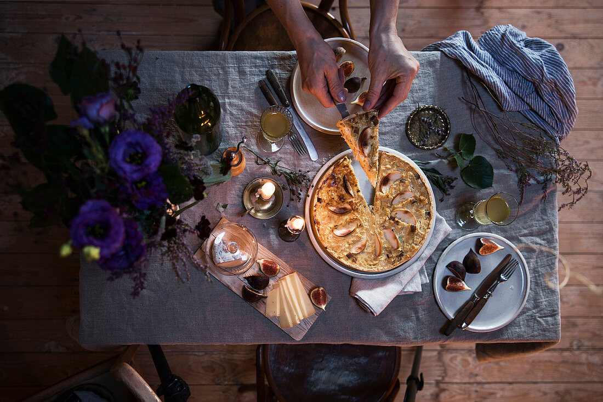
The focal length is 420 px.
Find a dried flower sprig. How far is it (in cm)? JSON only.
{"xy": [532, 154], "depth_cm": 93.7}
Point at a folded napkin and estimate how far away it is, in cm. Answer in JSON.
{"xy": [400, 280], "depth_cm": 87.8}
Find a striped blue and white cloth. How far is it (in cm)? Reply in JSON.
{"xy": [519, 74], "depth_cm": 95.2}
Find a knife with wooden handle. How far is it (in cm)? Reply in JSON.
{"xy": [476, 297], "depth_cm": 90.3}
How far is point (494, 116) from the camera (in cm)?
94.4
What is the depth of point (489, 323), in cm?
90.8
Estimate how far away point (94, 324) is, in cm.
85.4
